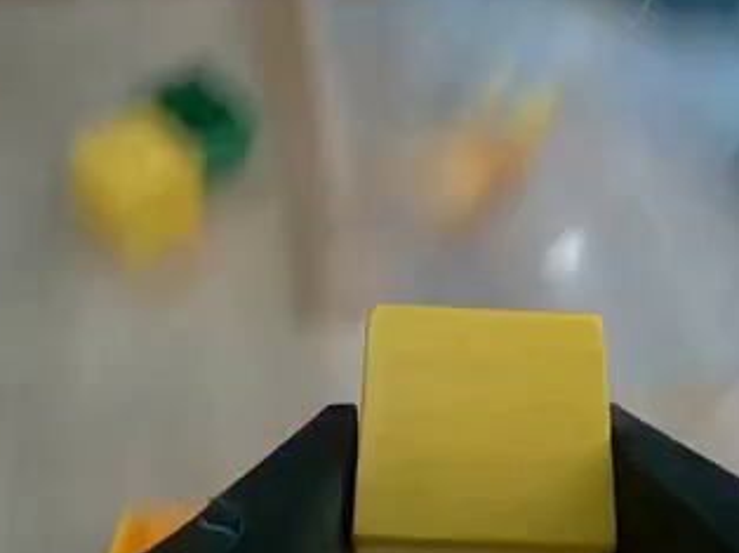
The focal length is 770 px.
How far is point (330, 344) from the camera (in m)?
0.229
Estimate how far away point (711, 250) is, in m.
0.280
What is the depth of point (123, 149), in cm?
21.4
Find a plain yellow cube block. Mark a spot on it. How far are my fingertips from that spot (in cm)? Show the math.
Where the fingertips would meet: at (485, 445), depth ~ 10.9 cm
Plain yellow cube block: at (485, 455), depth ~ 9.1 cm
Ahead = object depth - fingertip depth = 9.1 - 10.9 = -1.8 cm
Right of the fingertips ~ -0.2 cm
Down from the fingertips ~ -0.2 cm
Straight-line distance = sqrt(ahead**2 + right**2 + down**2) = sqrt((-1.8)**2 + (-0.2)**2 + (-0.2)**2) = 1.8 cm
